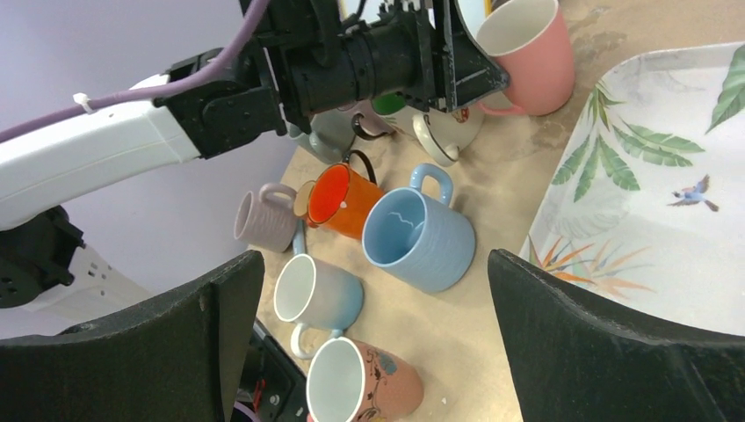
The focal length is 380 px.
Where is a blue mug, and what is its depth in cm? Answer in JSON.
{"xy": [401, 219], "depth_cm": 44.9}
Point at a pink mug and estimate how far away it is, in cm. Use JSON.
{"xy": [264, 229], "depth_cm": 65.1}
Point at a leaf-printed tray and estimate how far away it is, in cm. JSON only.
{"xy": [637, 235], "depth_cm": 31.3}
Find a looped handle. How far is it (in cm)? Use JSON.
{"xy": [358, 153], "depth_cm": 55.5}
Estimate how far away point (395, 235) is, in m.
0.450
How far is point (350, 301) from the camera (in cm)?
49.8
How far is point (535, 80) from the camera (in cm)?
36.9
